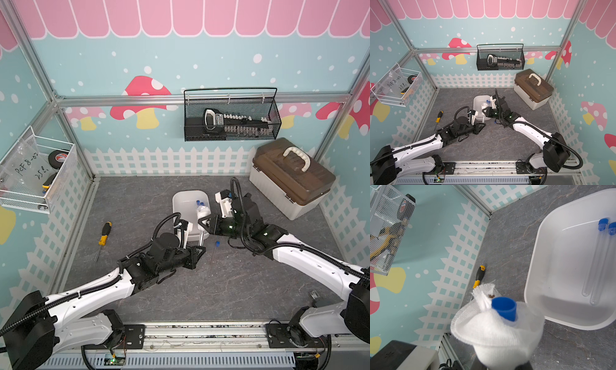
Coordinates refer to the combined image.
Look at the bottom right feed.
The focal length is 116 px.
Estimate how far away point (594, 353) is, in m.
0.214
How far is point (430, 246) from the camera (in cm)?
56.5
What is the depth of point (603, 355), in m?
0.205
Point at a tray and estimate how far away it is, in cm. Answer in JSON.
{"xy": [543, 256], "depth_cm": 31.0}
